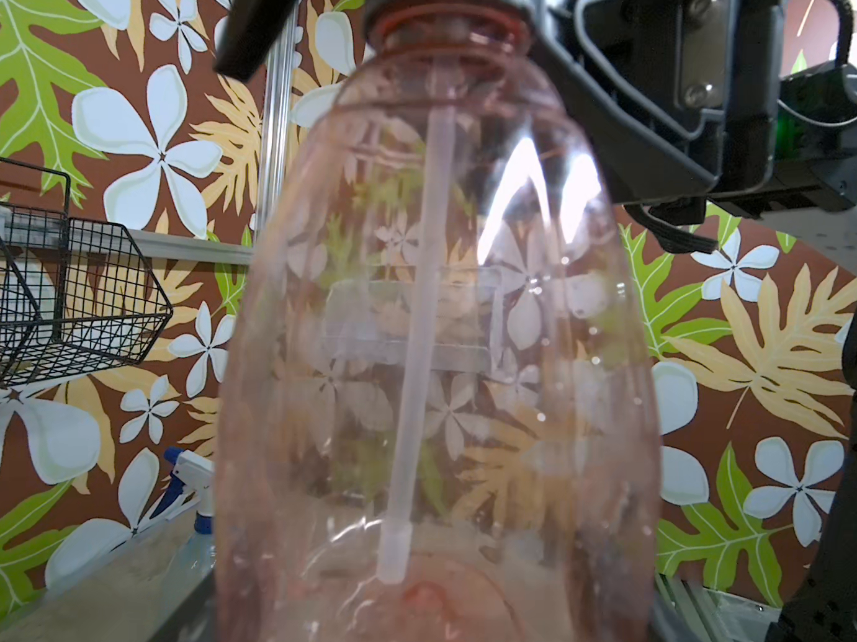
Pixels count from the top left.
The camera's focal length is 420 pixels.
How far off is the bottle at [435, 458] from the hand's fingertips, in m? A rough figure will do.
Distance is 0.04 m.
